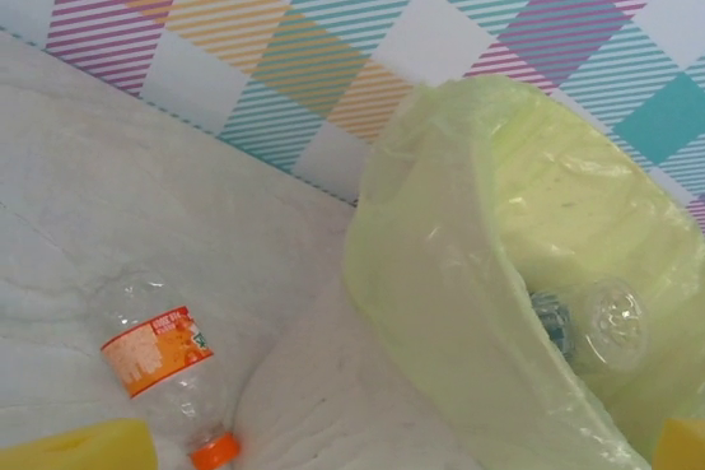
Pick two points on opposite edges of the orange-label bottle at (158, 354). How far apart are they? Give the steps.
Actual size ≈ 3.9 cm
Edges: (142, 324), (169, 374)
Apparent size = √((169 - 142)² + (374 - 324)²) = 57 px
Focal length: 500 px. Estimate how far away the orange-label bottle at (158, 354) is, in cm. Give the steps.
Distance from the camera = focal length × actual size / apparent size = 500 × 3.9 / 57 = 34.2 cm
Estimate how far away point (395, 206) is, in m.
0.200
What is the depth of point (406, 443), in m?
0.217
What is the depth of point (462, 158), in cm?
19.1
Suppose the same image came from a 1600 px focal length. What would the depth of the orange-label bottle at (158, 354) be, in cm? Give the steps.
Distance from the camera = focal length × actual size / apparent size = 1600 × 3.9 / 57 = 109.5 cm
